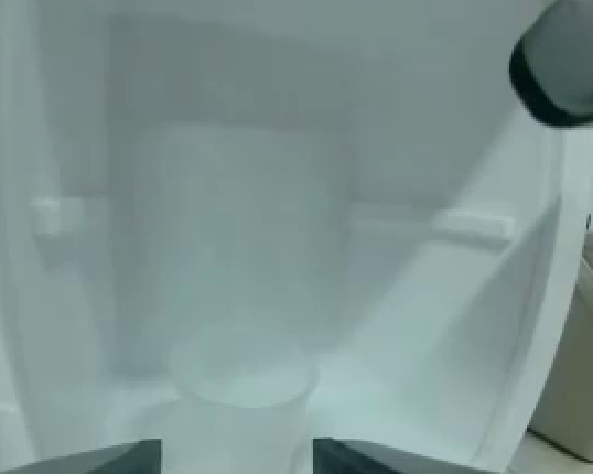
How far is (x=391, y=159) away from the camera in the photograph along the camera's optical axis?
26.7 cm

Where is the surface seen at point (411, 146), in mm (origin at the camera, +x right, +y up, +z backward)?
(88, 70, -254)

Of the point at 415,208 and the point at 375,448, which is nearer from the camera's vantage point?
the point at 375,448

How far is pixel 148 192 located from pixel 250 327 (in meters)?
0.136

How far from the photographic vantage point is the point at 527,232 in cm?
18.3

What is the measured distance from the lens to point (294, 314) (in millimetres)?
284

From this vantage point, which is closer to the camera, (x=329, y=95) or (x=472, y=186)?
(x=472, y=186)

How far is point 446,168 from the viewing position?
0.761 ft

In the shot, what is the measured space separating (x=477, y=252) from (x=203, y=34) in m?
0.238

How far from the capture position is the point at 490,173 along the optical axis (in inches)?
8.10

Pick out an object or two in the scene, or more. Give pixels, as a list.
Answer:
- translucent white cup (239, 413)

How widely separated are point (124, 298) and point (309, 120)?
0.652 feet

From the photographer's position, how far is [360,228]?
0.288 meters

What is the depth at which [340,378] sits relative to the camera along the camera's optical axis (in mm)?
285

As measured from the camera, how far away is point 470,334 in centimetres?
21.1

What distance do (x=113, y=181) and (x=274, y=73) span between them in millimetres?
144

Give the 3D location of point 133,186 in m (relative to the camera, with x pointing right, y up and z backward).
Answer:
(-0.111, 0.038, -0.213)
